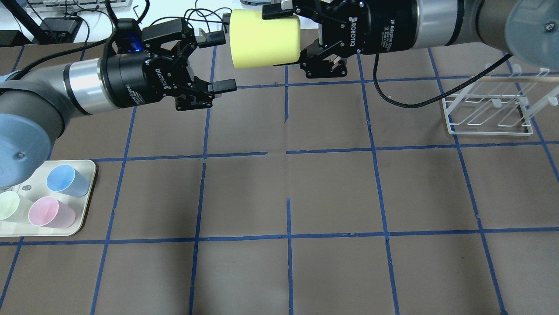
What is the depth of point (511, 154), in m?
0.843
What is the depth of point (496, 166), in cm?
83.2
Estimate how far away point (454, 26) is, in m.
0.351
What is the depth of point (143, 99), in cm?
43.5
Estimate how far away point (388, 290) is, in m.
0.721
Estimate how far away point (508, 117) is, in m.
0.881
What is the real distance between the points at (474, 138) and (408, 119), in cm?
18.5
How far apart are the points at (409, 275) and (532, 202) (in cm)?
38.6
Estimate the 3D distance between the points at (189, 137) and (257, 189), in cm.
27.1
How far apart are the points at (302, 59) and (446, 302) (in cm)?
65.5
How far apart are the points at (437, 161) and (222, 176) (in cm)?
60.1
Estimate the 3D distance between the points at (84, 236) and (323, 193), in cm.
65.1
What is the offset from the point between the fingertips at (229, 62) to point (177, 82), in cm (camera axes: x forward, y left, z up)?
-0.4, 7.7, -3.0
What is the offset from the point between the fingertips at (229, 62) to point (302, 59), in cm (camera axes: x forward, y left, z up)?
-3.9, -10.6, -0.8
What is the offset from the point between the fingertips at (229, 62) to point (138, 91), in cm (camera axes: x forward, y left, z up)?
-3.6, 12.1, -5.1
